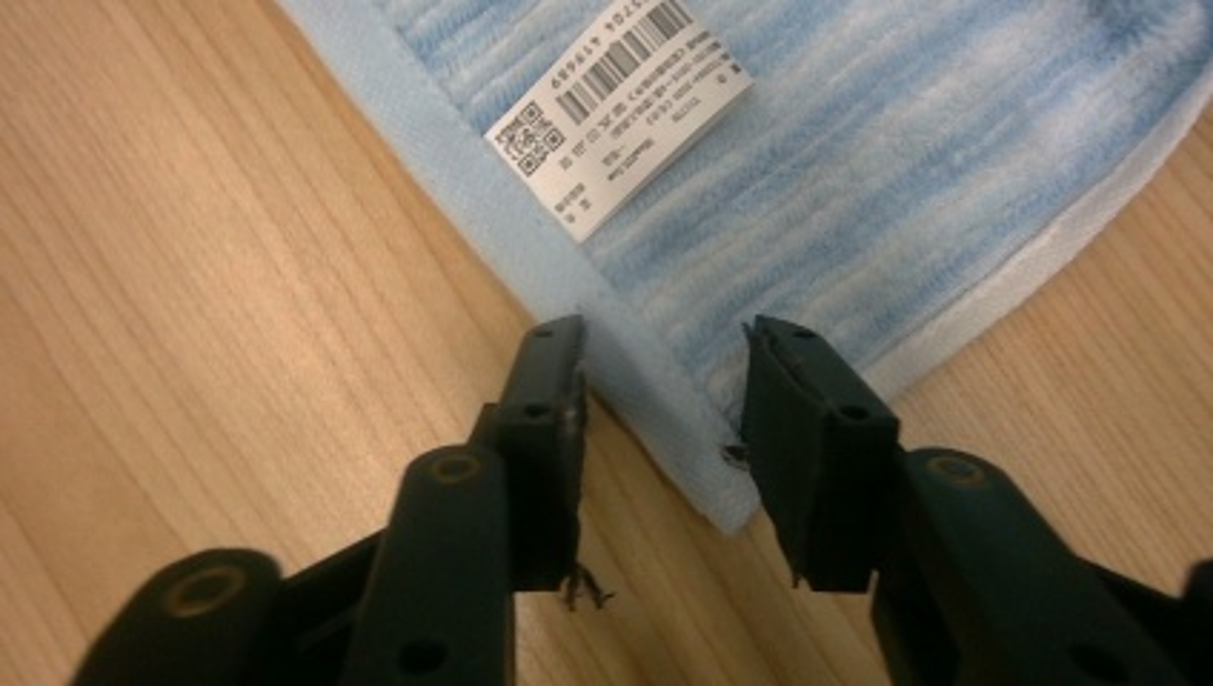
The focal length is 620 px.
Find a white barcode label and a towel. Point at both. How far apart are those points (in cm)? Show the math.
White barcode label: pixel (645, 78), depth ≈ 11.3 cm
Towel: pixel (948, 130), depth ≈ 11.7 cm
Offset across the image ≈ 5.8 cm
Depth offset = 11.7 − 11.3 = 0.4 cm
Total distance = √(offset across the image² + depth offset²) = √(5.8² + 0.4²) = 5.8 cm
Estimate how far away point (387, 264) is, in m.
0.112
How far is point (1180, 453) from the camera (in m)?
0.116
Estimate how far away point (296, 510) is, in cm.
11.0
